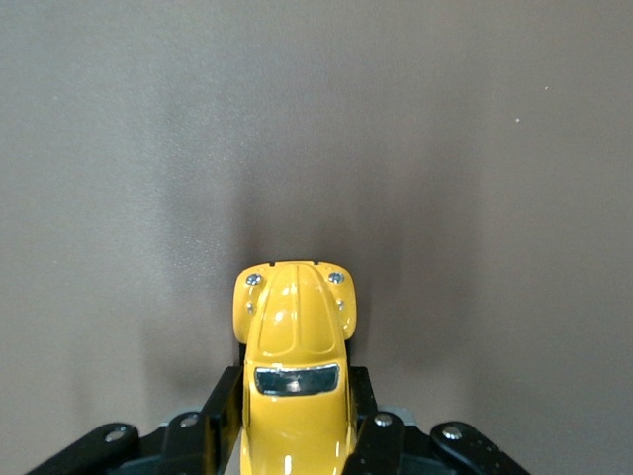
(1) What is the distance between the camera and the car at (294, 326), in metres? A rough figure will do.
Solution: 0.13 m.
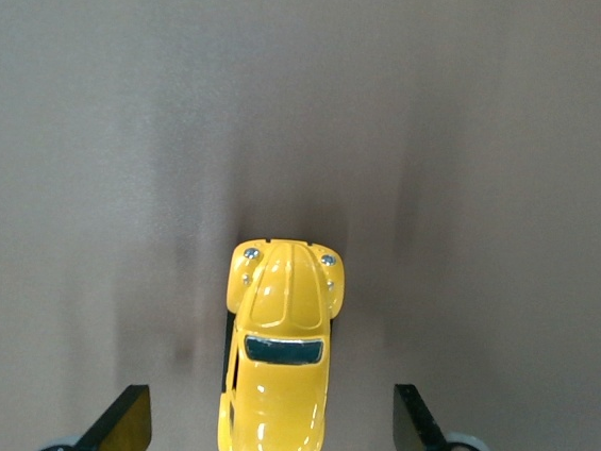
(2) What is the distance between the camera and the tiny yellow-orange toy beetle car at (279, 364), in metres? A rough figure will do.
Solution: 0.15 m.
